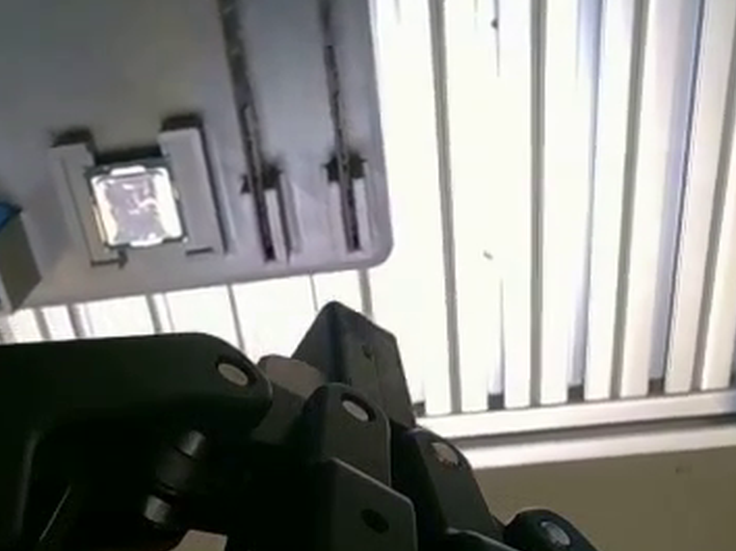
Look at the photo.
Width across the processor chip, please.
[a] 4 cm
[b] 7 cm
Answer:
a
